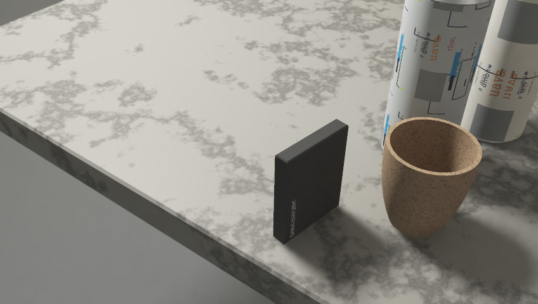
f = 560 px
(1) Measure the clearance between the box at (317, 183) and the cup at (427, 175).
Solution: 0.9in
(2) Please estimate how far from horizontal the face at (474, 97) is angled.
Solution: 90 deg
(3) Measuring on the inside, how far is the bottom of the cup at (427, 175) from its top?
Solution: 2.3in
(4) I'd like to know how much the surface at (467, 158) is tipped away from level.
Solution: 87 deg
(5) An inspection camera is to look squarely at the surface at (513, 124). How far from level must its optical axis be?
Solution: 0 deg
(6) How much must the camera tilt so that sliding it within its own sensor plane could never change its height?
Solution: 51 deg
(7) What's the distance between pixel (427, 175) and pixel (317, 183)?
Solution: 2.6in
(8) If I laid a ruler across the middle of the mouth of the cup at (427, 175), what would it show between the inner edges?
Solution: 2.0in
